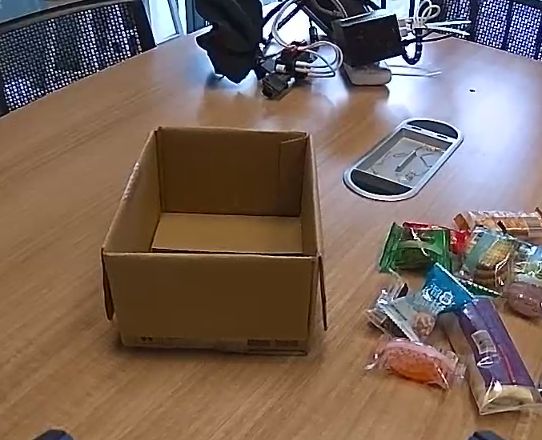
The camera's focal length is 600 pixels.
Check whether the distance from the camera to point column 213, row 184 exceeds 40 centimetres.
yes
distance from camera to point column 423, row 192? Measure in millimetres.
678 millimetres
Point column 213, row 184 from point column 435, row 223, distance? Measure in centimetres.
23.7 centimetres
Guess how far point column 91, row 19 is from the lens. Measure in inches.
44.0 inches
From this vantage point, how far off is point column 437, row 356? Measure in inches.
17.1 inches
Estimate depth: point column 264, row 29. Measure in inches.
38.8 inches
